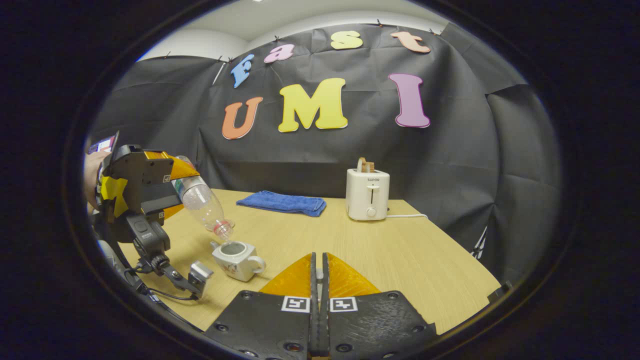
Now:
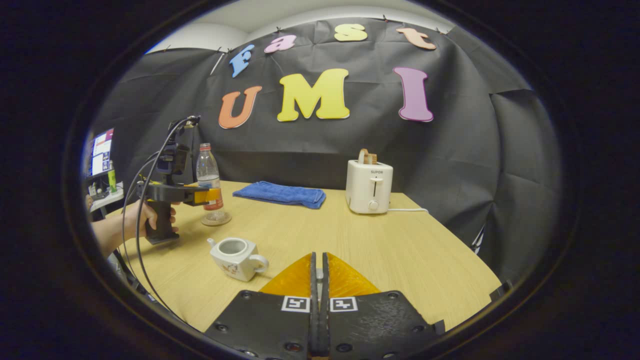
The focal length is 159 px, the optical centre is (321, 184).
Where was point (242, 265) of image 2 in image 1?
[241, 265]
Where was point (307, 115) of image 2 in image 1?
[307, 125]
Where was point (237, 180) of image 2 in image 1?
[240, 189]
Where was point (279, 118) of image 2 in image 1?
[280, 129]
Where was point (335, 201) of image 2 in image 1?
[335, 209]
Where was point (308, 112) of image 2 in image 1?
[307, 122]
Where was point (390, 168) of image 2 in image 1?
[386, 175]
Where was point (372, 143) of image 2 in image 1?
[370, 152]
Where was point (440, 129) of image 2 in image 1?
[438, 134]
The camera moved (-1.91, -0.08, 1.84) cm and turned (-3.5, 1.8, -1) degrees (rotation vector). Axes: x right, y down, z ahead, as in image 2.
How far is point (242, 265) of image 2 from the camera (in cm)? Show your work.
Match in image 1: (241, 265)
Lens distortion: too large to triangulate
Depth ≈ 16.5 cm
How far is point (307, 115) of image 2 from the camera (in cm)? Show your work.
Match in image 1: (307, 125)
Lens distortion: too large to triangulate
Depth ≈ 67.7 cm
